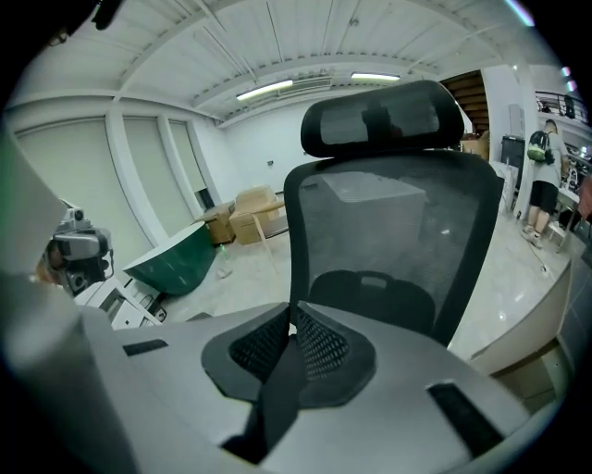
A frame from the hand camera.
Q: I need to know: is the spot at (310, 264) nearer the camera than the spot at (367, 163) is?
A: no
Q: In this picture, how far from the camera is the spot at (197, 138) in m? Just the number.
A: 2.37
Q: Next, the distance between the spot at (310, 264) and the spot at (367, 163). In m, please. Just the number.
A: 0.31
Q: what depth is the spot at (369, 115) at
In m, please. Just the number.
A: 0.24
Q: Along the viewing direction, how far away is the spot at (184, 265) in m? Just the number.
A: 1.26
